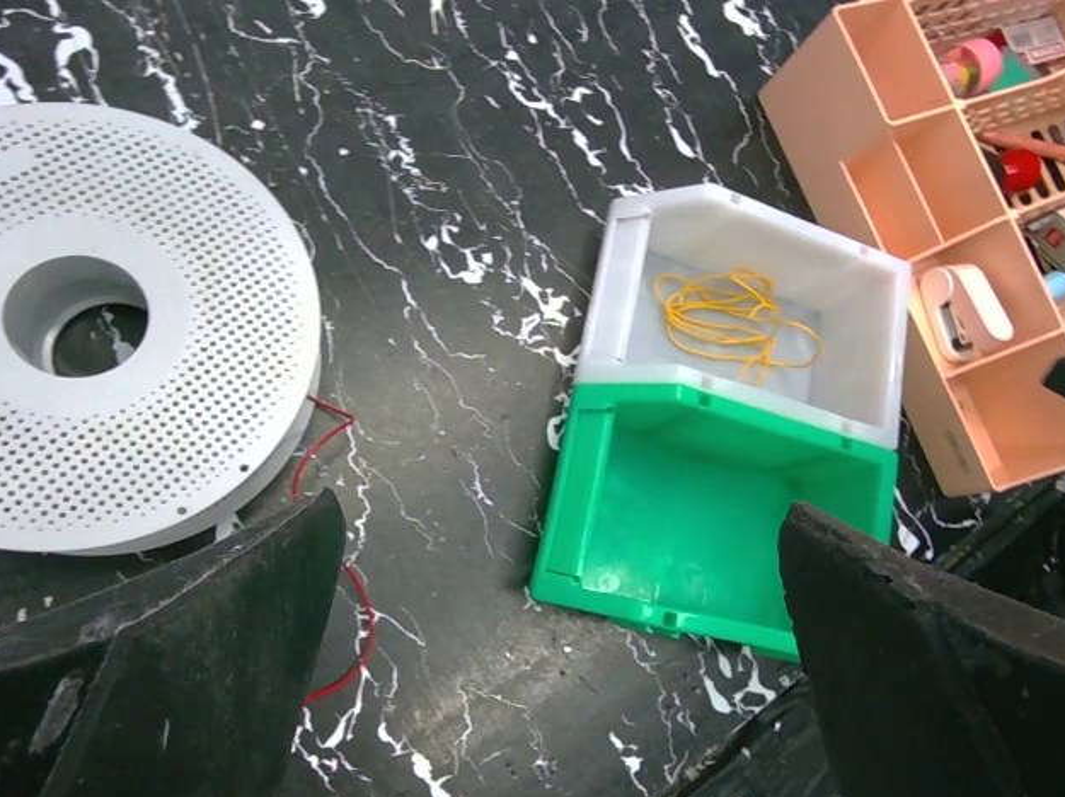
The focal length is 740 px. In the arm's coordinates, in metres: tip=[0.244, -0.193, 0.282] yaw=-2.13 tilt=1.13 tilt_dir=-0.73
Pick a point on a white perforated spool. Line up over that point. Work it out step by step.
White perforated spool: at (19, 458)
Where the gripper would land: (395, 552)
Offset right in the picture ≈ -0.159 m
Offset up in the picture ≈ 0.033 m
Picture right, in the arm's axes = (cos(yaw), sin(yaw)) = (cos(-2.13), sin(-2.13)) = (-0.531, -0.848)
Picture up, in the arm's axes = (-sin(yaw), cos(yaw)) = (0.848, -0.531)
Move = offset right * picture right + offset up * picture up = -0.159 * (-0.531, -0.848) + 0.033 * (0.848, -0.531) = (0.112, 0.117) m
Target = tip + move = (0.244, -0.193) + (0.112, 0.117) = (0.356, -0.076) m
Distance to move = sqrt(0.112^2 + 0.117^2) = 0.162 m
Lined up before moving (within 0.02 m)? 0.162 >= 0.02, so no
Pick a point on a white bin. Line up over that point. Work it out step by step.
White bin: at (692, 230)
Where the gripper would land: (395, 552)
Offset right in the picture ≈ 0.162 m
Offset up in the picture ≈ 0.192 m
Picture right, in the arm's axes = (cos(yaw), sin(yaw)) = (cos(-2.13), sin(-2.13)) = (-0.531, -0.848)
Picture up, in the arm's axes = (-sin(yaw), cos(yaw)) = (0.848, -0.531)
Move = offset right * picture right + offset up * picture up = 0.162 * (-0.531, -0.848) + 0.192 * (0.848, -0.531) = (0.077, -0.239) m
Target = tip + move = (0.244, -0.193) + (0.077, -0.239) = (0.321, -0.432) m
Distance to move = sqrt(0.077^2 + (-0.239)^2) = 0.251 m
Lined up before moving (within 0.02 m)? 0.251 >= 0.02, so no
